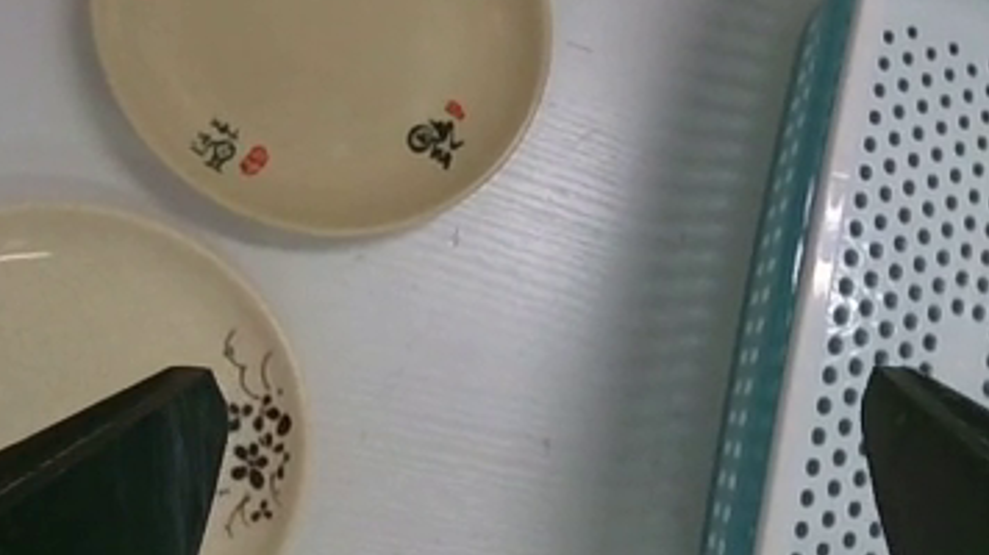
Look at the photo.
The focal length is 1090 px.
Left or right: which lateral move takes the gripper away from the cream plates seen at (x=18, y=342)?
Right
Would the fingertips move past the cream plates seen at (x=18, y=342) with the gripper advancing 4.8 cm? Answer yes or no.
No
